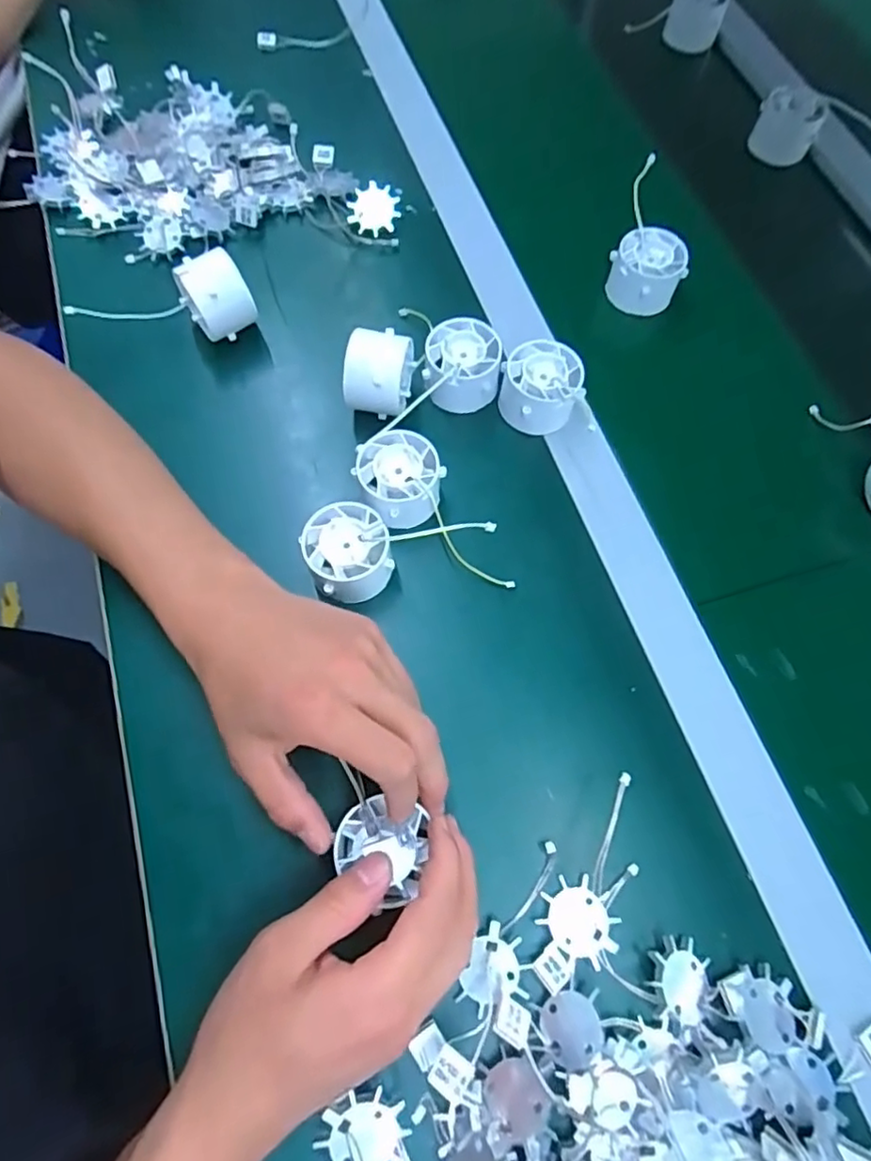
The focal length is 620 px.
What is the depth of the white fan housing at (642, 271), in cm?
46.3
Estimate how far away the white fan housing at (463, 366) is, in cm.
41.9
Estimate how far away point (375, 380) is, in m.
0.385
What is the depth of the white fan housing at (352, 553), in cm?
36.2
